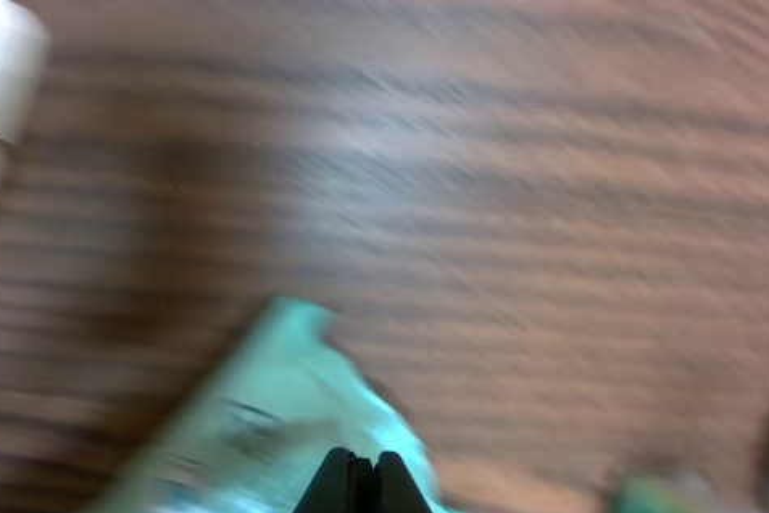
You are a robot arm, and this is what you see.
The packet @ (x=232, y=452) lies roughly 3.8 cm from the fingertips.
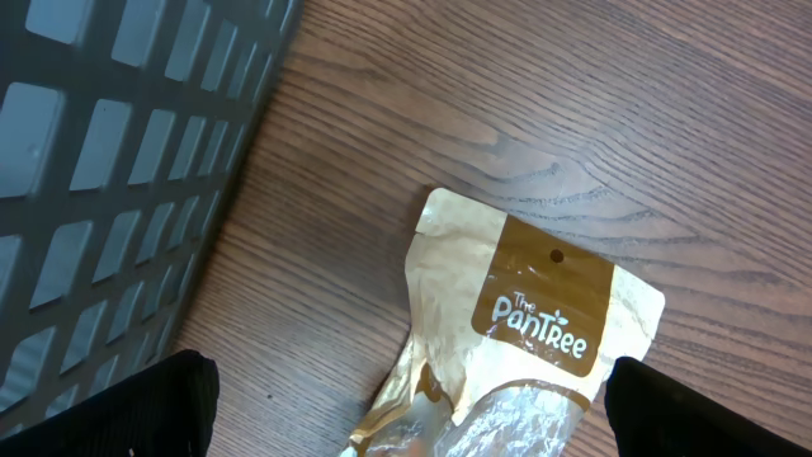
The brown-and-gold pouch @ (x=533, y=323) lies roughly 13.1 cm from the fingertips.
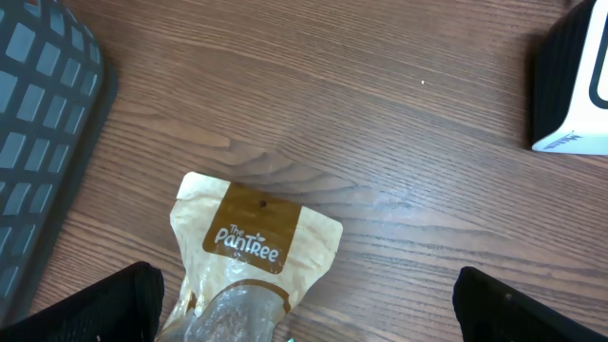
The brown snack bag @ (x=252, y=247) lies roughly 16.3 cm from the fingertips.
